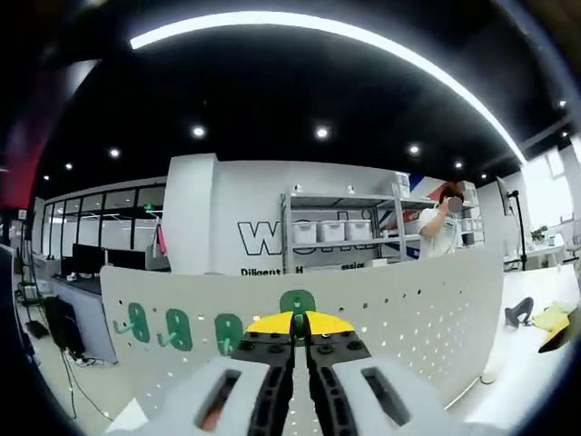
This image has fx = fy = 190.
The depth of the white perforated panel at (408, 303) is 175 mm.
From where the picture was taken, the spot at (235, 239) is about 2536 mm away.
The straight-line distance between the white perforated panel at (408, 303) and the green hook at (297, 302) is 140 mm.
The camera depth at the spot at (306, 293) is 129 mm.
The spot at (441, 296) sits 184 mm from the camera.
The green hook at (297, 302) has a depth from the camera of 126 mm.
